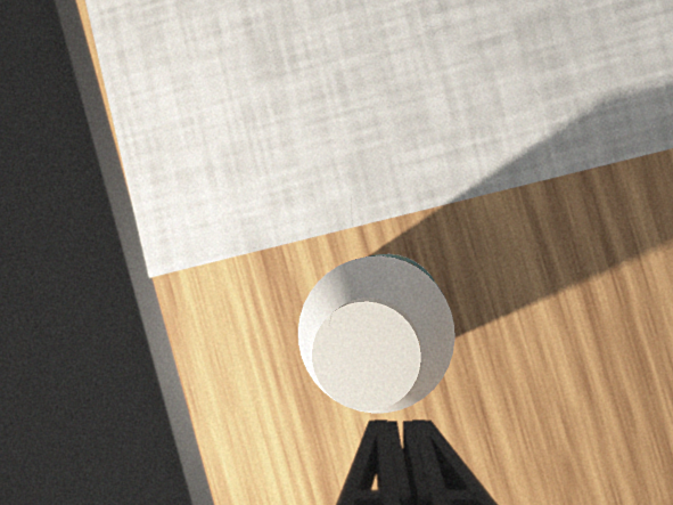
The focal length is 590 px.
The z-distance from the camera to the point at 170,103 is 309 millimeters.
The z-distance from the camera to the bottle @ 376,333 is 163 millimeters.
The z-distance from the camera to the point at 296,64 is 300 millimeters.
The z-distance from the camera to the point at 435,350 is 188 millimeters.
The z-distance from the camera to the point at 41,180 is 815 millimeters.
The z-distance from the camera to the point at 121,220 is 986 millimeters.
